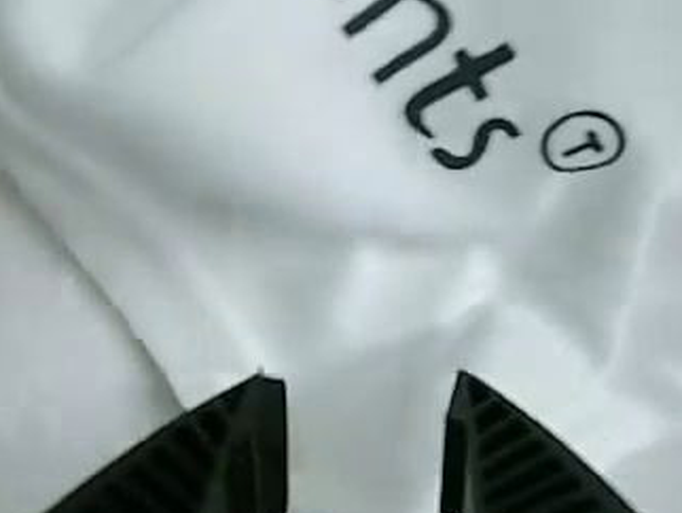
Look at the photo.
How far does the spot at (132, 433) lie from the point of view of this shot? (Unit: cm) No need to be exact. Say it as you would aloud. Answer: Nineteen centimetres
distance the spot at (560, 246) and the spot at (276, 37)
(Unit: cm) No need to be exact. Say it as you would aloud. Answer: Six centimetres
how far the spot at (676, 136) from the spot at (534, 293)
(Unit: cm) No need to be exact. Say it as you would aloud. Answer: Four centimetres
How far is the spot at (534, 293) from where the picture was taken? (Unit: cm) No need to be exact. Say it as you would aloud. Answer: Eighteen centimetres
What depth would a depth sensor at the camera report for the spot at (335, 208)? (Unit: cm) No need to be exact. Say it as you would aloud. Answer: Seventeen centimetres
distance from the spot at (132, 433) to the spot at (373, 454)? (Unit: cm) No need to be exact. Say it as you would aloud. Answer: Five centimetres
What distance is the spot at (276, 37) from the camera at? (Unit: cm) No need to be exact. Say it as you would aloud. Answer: Sixteen centimetres
